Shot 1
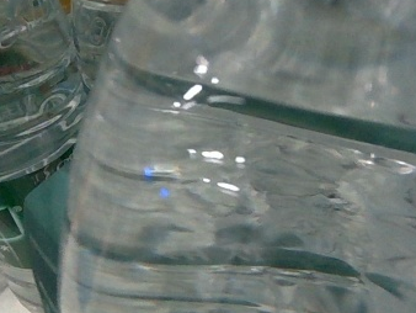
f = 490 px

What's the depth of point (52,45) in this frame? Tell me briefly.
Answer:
Its depth is about 15.2 centimetres.
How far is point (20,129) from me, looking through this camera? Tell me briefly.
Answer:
That's 15.7 centimetres.
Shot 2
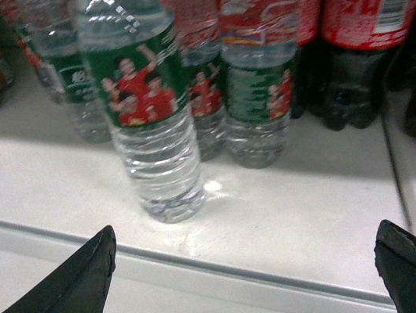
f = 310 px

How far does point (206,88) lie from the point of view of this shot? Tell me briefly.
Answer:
Roughly 27.7 centimetres.
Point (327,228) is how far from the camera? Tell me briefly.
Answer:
That's 26.6 centimetres.
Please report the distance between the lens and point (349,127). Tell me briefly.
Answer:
Somewhere near 35.7 centimetres.
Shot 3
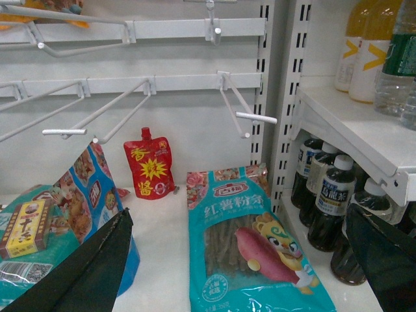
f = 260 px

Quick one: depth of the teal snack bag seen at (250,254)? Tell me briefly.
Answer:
41.5 centimetres or so.
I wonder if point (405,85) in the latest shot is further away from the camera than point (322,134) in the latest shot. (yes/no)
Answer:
No
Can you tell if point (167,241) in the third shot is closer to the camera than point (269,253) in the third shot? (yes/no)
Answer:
No
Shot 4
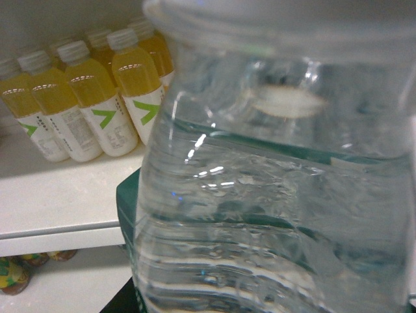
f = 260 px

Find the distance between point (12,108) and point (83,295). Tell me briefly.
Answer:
Estimated: 43.5 centimetres.
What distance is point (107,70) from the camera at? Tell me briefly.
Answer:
39.8 centimetres.
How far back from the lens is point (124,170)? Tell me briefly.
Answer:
41.7 centimetres from the camera.
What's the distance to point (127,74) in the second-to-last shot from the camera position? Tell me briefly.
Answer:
Depth: 52.1 centimetres.
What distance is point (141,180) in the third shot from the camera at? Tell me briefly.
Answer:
Depth: 59.6 centimetres.
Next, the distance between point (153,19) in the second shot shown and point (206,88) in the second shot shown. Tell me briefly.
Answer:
11.0 centimetres
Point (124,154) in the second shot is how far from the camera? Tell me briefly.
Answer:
Looks like 22.6 centimetres.
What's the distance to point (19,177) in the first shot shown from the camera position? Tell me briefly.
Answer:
The depth is 16.5 centimetres.
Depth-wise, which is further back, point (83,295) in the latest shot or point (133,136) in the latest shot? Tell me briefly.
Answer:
Looks like point (83,295) in the latest shot.
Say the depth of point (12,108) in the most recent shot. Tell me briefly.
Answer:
Somewhere near 41.7 centimetres.
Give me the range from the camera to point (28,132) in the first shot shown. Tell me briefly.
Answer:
That's 15.9 centimetres.
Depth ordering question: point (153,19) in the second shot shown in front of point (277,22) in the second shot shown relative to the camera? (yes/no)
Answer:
Yes
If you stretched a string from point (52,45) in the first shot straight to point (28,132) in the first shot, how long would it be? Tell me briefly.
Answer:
Straight line: 2.9 centimetres.
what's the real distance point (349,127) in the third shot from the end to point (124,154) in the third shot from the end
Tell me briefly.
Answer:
Around 26.2 centimetres.
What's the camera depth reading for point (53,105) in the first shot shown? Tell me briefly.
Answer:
The depth is 15.9 centimetres.
